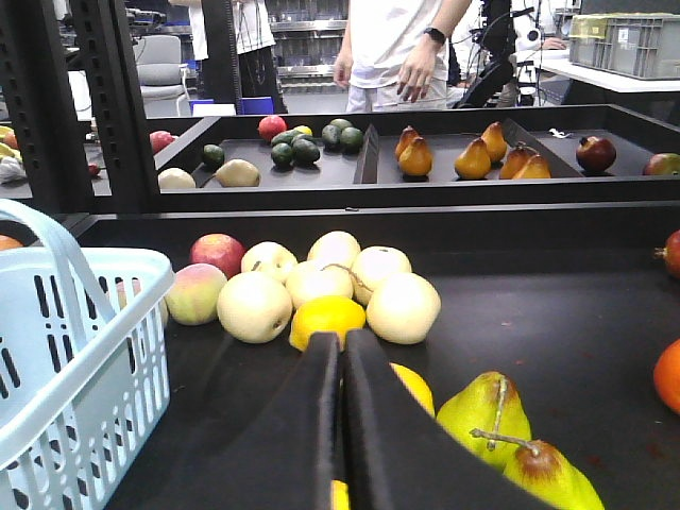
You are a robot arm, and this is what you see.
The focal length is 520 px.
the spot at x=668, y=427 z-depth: 18.8 in
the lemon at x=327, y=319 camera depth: 22.4 in
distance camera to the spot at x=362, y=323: 23.5 in
